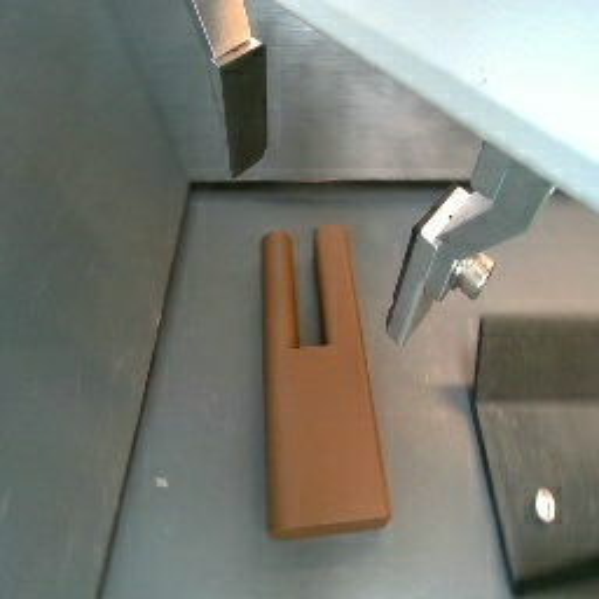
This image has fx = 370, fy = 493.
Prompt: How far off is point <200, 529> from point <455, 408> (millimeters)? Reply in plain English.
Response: The distance of point <455, 408> from point <200, 529> is about 160 mm.

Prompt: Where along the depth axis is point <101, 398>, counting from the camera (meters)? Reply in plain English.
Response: The distance between the lens and point <101, 398> is 0.207 m.

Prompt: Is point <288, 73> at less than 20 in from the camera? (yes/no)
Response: yes

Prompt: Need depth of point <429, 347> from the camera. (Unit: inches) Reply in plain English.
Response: The range from the camera to point <429, 347> is 9.7 in.

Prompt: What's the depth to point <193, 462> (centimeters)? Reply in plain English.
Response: Looking through the camera, point <193, 462> is about 21.6 cm away.

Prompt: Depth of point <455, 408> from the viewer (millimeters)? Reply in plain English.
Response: The depth of point <455, 408> is 227 mm.

